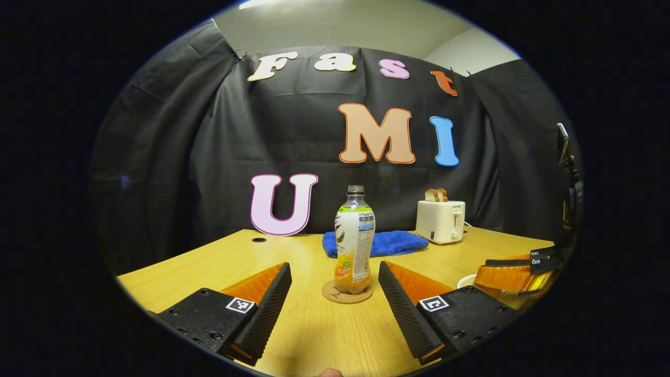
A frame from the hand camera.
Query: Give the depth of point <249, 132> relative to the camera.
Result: 655 mm
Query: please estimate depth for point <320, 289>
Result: 259 mm
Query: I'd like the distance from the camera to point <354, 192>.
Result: 238 mm
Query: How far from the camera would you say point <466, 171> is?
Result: 649 mm
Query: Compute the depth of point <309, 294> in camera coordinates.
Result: 240 mm
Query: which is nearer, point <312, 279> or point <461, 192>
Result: point <312, 279>
